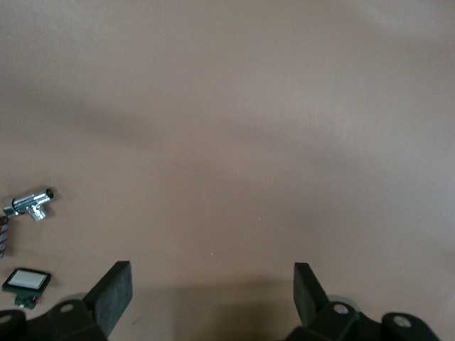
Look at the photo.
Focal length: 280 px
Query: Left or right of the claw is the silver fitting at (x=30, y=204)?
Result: left
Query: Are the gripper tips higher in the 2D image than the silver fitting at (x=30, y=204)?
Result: no
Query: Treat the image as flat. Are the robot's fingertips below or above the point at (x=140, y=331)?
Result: above
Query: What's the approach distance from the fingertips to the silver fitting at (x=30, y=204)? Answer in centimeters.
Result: 20.0
